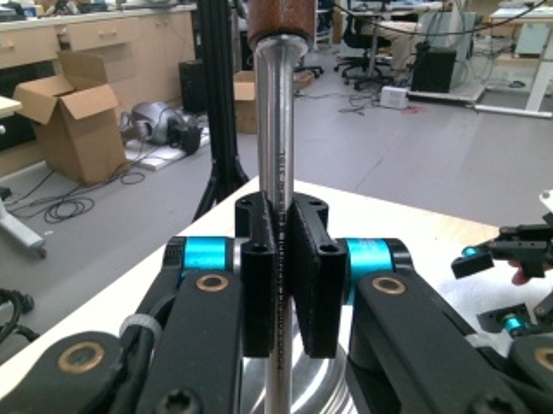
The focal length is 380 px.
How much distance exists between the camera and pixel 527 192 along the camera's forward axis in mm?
2002

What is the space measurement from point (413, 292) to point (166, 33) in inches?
128.26

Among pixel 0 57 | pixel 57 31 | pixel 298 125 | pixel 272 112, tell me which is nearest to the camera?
pixel 272 112

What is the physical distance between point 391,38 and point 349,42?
0.405 metres

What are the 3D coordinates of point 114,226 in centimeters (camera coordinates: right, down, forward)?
(-75.5, 9.3, 168.8)

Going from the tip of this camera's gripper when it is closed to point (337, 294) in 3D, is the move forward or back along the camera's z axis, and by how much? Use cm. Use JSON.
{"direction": "back", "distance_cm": 3.4}

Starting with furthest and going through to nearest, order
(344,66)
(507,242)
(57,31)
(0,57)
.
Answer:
(344,66)
(57,31)
(0,57)
(507,242)

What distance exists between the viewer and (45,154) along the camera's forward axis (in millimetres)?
2143

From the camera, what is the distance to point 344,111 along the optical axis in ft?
10.445

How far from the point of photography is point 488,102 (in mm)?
3251

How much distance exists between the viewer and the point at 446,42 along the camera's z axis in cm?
330.4

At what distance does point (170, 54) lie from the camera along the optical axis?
296.4cm

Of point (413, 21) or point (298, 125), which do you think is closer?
point (298, 125)

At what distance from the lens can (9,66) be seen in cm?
202.0

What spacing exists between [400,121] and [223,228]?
2.664 meters

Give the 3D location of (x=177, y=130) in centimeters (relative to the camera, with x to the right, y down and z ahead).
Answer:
(-63.2, -48.8, 233.2)

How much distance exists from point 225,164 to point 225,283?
132.9 cm

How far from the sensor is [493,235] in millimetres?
564

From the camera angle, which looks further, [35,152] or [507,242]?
[35,152]

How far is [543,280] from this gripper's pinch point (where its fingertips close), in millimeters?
480

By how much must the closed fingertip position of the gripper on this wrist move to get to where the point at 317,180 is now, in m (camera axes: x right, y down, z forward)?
(0.221, -0.156, 2.005)

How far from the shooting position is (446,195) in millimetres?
1970

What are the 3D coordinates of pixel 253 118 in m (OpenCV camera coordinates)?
(-0.161, -0.596, 2.511)

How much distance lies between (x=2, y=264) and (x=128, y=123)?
1263 mm

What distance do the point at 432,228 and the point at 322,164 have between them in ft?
5.723

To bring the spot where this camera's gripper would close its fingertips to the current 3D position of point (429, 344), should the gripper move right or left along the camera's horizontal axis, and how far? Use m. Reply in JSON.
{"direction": "right", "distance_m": 0.024}

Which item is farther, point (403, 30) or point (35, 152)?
point (403, 30)
